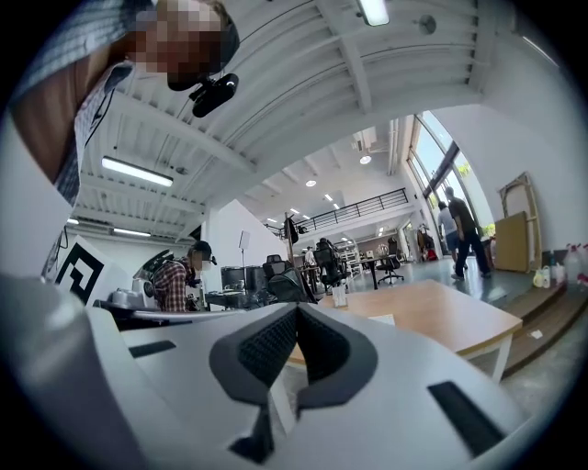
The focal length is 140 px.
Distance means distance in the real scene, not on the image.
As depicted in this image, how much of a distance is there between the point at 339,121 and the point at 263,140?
3.601 feet

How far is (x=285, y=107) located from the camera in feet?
4.388

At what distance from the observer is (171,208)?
2777 millimetres

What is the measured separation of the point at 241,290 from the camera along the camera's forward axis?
2096 mm

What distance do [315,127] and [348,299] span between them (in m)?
2.118

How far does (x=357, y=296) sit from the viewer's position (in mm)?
1052

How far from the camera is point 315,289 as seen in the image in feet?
12.791

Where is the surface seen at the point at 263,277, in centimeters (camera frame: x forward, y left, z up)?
(365.8, 97.4, -116.3)

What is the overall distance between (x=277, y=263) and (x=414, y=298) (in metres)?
2.447

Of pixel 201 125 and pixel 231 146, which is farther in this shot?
pixel 231 146

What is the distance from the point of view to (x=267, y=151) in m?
1.982

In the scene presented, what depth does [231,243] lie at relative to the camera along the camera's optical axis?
3.441 metres

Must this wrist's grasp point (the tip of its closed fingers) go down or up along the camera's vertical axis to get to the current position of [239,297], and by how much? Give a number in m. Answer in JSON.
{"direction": "down", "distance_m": 0.694}

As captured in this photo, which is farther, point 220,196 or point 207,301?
point 220,196

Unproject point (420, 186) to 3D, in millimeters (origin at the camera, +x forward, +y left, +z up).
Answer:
(4128, -4637, 1861)

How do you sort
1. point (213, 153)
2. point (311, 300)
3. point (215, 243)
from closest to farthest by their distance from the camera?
point (311, 300)
point (213, 153)
point (215, 243)

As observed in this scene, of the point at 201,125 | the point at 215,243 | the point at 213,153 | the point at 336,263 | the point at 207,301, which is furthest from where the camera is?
the point at 215,243

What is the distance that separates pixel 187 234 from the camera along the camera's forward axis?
3.931 m

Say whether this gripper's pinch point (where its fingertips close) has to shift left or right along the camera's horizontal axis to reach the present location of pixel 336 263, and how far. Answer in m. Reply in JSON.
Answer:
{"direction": "right", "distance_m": 0.716}

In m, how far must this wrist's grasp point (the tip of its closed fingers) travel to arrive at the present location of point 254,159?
2.483

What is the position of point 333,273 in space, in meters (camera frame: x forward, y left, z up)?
(2.434, -0.641, -0.686)

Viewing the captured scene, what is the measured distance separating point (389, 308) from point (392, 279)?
321.9cm

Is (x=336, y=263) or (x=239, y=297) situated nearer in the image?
(x=239, y=297)

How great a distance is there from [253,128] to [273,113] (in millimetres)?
348

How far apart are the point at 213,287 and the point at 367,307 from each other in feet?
9.976

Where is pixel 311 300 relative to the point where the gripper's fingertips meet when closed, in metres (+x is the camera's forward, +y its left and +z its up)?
(1.042, -0.123, -0.520)

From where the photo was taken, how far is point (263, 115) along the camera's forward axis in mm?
1382
